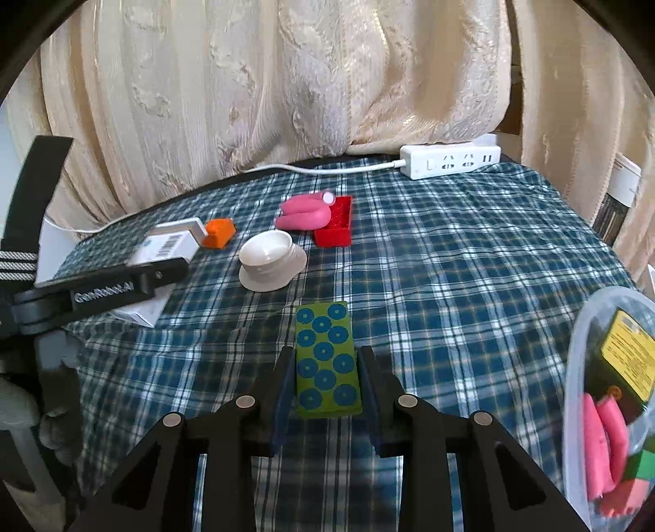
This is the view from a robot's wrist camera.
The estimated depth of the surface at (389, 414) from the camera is 0.072 m.
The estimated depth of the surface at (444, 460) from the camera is 0.048 m.
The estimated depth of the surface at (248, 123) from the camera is 0.347 m.
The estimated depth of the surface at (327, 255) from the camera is 0.228 m.
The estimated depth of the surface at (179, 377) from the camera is 0.161 m.
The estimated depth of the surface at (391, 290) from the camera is 0.187 m.
